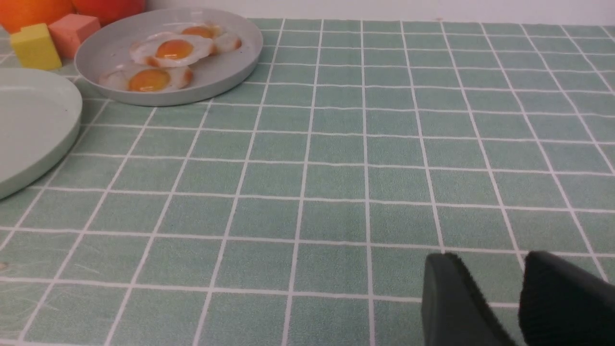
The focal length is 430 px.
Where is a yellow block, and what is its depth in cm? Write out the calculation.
Location: (32, 46)
Edge pixels: (17, 57), (53, 43)
Size in pixels = √((53 - 17)² + (57 - 43)²) = 39 px
Actual size ≈ 3.7 cm
Distance = focal length × actual size / size in pixels = 430 × 3.7 / 39 = 40.8 cm
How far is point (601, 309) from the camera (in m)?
0.085
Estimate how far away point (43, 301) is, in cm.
25.9
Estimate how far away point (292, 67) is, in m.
0.463
